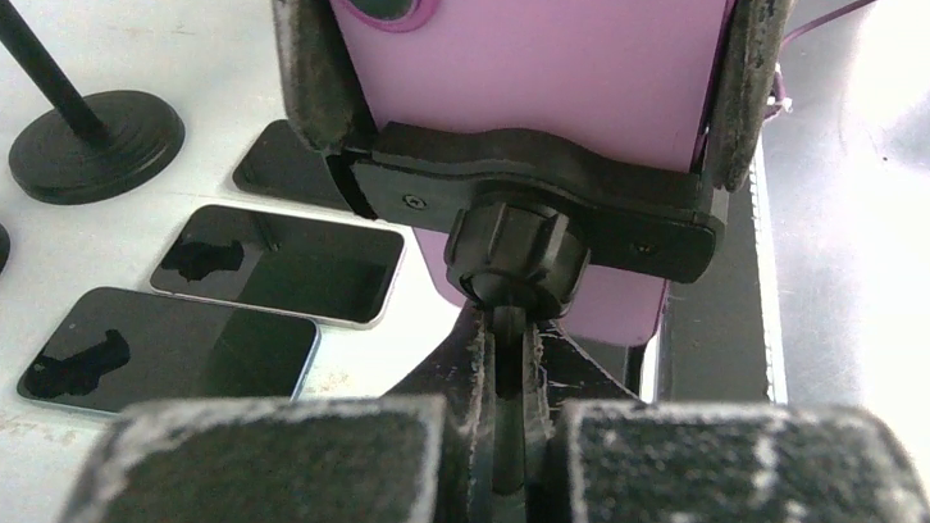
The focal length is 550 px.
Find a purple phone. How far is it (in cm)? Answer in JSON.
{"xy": [524, 26], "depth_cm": 9.2}
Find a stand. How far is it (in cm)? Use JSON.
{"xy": [101, 142], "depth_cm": 39.9}
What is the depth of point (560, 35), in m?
0.09
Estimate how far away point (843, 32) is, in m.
0.53
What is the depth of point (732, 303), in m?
0.34
